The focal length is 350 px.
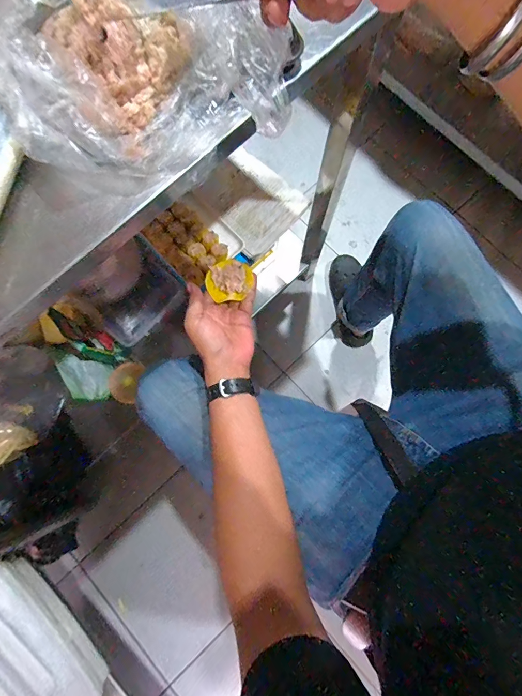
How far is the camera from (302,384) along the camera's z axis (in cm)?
106.0

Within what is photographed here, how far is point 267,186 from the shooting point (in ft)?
2.449

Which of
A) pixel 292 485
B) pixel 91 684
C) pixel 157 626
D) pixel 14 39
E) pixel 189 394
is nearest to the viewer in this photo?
pixel 14 39

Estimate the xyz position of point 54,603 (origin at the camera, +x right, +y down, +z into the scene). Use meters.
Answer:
(-0.369, 0.456, 0.623)

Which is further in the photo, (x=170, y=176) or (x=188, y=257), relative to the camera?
(x=188, y=257)

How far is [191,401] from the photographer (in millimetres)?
479

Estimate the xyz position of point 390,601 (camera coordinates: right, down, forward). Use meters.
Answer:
(0.140, 0.273, 0.376)

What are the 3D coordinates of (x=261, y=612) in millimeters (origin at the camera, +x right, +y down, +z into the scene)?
(1, 261, 344)

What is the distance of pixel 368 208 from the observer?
3.679ft

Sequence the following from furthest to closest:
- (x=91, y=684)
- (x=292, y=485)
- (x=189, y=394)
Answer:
(x=91, y=684) → (x=189, y=394) → (x=292, y=485)

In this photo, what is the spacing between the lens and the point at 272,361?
1.064 m

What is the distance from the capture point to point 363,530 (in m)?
0.410

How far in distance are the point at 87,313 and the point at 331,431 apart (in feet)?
2.235

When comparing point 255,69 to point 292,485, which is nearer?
point 255,69

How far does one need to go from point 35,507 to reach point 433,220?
111.2 centimetres

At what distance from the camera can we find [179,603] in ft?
3.399

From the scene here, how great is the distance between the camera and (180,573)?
3.544 ft

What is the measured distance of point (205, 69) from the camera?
11.81 inches

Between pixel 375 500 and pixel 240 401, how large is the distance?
0.205 m

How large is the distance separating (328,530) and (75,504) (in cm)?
86.5

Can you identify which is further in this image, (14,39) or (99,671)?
(99,671)

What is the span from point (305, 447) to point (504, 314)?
0.325 metres

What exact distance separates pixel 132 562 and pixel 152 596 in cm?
11.2
